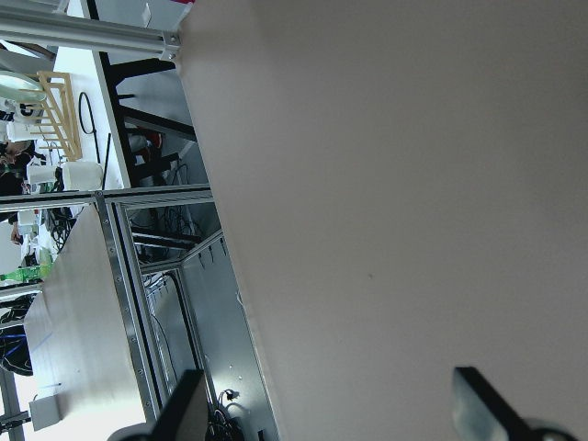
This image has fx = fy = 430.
real distance point (88, 150) to point (92, 141): 4.9 cm
point (92, 141) distance from viewpoint: 136.0 cm
farther target (point (290, 166), point (88, 150)): Point (88, 150)
point (402, 137) camera range: 37.6 cm
camera proximity point (532, 245) vs point (414, 124): Point (532, 245)
sensor-to-point (466, 95) distance: 32.9 cm
